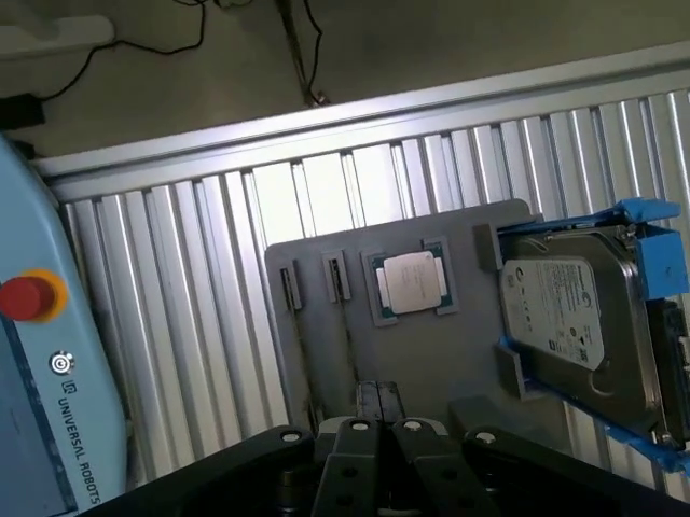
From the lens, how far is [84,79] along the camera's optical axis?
1169 mm

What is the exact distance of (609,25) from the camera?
1.160 m

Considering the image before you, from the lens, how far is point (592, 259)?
20.3cm

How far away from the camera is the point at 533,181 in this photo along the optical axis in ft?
1.097

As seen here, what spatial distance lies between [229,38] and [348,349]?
1145 mm

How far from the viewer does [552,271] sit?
0.788ft

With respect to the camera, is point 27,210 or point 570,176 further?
point 570,176

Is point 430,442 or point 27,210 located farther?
point 27,210

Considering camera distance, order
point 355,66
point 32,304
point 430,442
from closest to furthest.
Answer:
point 430,442, point 32,304, point 355,66

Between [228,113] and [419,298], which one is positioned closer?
[419,298]

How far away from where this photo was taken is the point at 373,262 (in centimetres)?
31.5

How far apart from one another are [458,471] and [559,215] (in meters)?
0.305

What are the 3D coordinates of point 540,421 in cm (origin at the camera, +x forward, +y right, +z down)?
(33.0, 15.4, 12.4)

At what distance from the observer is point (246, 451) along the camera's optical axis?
0.302ft

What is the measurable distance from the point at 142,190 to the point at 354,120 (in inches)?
6.86

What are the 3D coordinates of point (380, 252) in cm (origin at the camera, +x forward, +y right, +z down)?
(31.3, 2.6, -0.8)

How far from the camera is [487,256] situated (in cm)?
30.2

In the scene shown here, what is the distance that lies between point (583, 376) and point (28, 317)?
1.110 feet

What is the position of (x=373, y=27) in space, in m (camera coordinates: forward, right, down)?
(1.151, 0.080, -0.645)

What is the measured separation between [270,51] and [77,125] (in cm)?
57.5

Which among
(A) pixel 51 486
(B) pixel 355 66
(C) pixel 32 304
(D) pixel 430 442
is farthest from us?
(B) pixel 355 66

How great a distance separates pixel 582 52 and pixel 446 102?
110.6cm

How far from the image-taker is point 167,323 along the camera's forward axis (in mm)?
330
